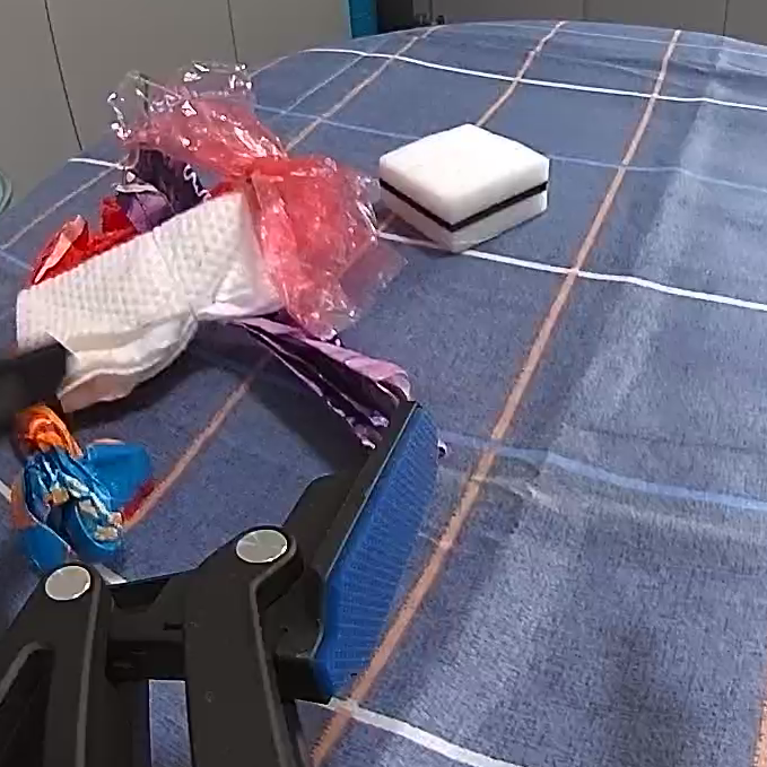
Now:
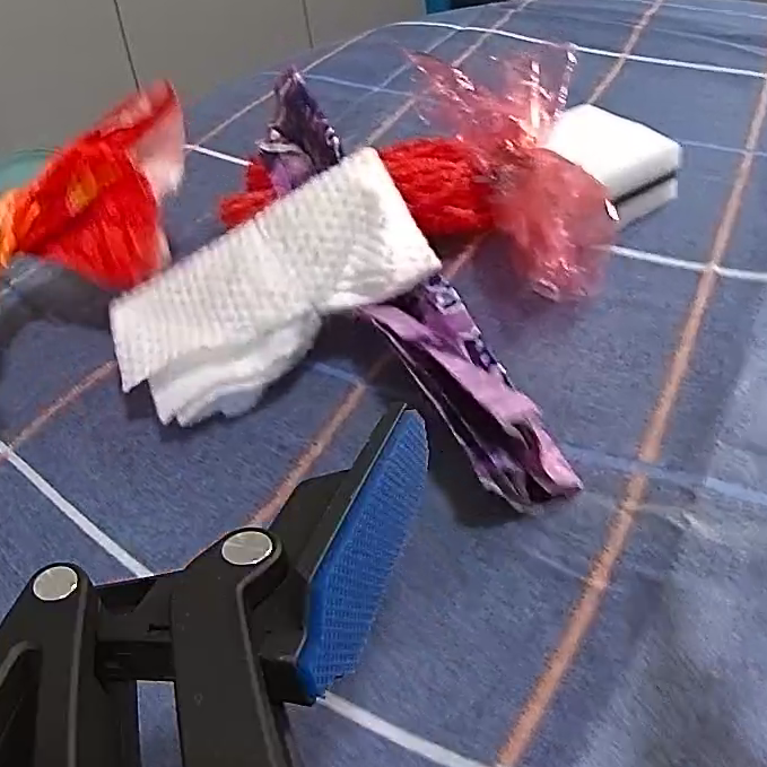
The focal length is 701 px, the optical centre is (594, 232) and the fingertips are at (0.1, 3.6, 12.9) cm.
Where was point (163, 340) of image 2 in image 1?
[59, 327]
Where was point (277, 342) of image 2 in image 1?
[154, 336]
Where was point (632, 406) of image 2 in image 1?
[488, 393]
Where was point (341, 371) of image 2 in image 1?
[233, 364]
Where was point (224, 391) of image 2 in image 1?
[100, 374]
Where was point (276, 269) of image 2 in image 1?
[163, 272]
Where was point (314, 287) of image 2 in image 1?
[194, 292]
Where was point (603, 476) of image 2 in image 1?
[457, 453]
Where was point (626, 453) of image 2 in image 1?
[479, 434]
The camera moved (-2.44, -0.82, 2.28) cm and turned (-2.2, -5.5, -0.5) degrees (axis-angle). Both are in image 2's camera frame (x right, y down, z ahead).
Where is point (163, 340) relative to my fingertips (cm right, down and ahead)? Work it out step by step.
Same point in image 1: (59, 327)
Lens distortion: too large to triangulate
Depth ≈ 17.9 cm
Right of the camera ≈ -12.9 cm
Down from the camera ≈ 3.2 cm
Offset = (right, down, depth) - fingertips = (-12.9, 3.2, 17.9) - (0.1, 3.6, 12.9) = (-13.0, -0.4, 5.0) cm
Between the fingers? no
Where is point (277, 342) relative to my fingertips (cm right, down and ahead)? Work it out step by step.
Same point in image 1: (154, 336)
Lens distortion: too large to triangulate
Depth ≈ 19.1 cm
Right of the camera ≈ -9.4 cm
Down from the camera ≈ 3.3 cm
Offset = (right, down, depth) - fingertips = (-9.4, 3.3, 19.1) - (0.1, 3.6, 12.9) = (-9.5, -0.3, 6.2) cm
Between the fingers? no
